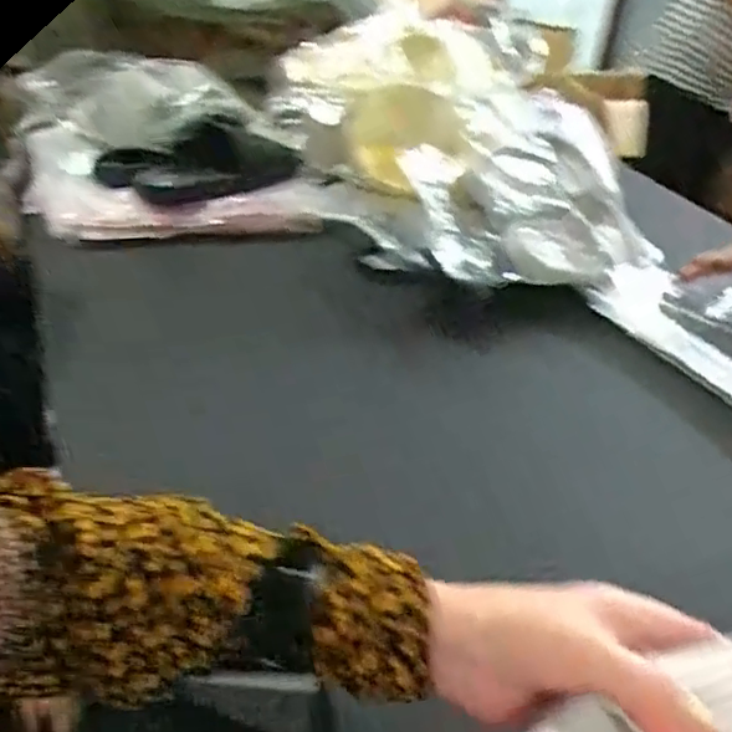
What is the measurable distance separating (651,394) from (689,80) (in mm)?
1814

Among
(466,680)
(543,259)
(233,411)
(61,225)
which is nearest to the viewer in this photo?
(466,680)

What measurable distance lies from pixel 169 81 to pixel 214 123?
3.55 inches

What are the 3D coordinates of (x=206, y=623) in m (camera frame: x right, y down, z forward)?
(-0.076, 0.122, 0.364)

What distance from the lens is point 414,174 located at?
0.910 m

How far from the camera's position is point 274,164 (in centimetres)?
108.9

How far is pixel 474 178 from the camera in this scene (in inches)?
34.36

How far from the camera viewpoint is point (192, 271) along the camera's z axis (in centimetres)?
96.7

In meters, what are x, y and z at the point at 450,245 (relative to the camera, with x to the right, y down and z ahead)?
(0.091, -0.129, 0.826)

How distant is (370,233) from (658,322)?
0.346 m

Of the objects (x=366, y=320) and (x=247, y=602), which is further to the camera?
(x=366, y=320)

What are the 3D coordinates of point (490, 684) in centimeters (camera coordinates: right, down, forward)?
(5.5, 14.2, 34.2)

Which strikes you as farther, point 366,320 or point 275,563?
point 366,320

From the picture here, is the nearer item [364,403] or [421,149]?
[421,149]

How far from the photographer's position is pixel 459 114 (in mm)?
935

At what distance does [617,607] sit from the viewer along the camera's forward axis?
359 millimetres

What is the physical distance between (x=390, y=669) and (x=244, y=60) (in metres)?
1.395

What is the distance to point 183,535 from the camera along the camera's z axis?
15.02 inches

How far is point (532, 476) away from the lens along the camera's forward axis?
101.4 cm

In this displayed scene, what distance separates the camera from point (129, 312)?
100.4cm

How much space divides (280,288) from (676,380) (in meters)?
0.487

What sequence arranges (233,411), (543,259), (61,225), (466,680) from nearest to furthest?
(466,680)
(543,259)
(61,225)
(233,411)

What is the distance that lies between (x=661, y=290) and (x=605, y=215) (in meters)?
0.151
